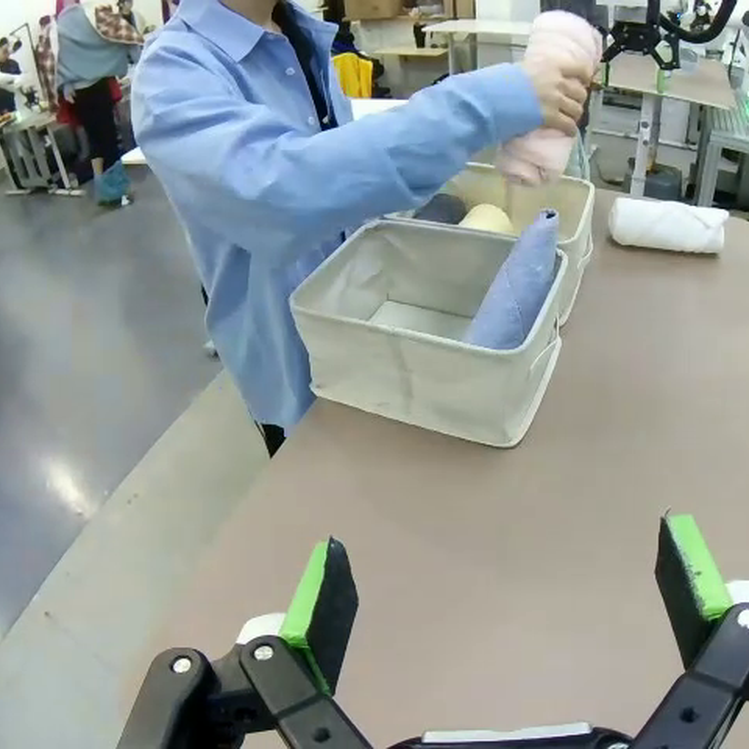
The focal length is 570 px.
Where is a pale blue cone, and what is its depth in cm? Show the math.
Location: (517, 281)
Endpoints: (500, 271), (547, 295)
Span in pixels = sqrt((547 - 500)^2 + (295 - 271)^2) = 53 px
Actual span ≈ 6.0 cm
Distance = focal length * actual span / span in pixels = 570 * 6.0 / 53 = 64.5 cm
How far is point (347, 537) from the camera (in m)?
0.55
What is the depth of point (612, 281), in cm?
86.8
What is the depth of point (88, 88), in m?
2.85
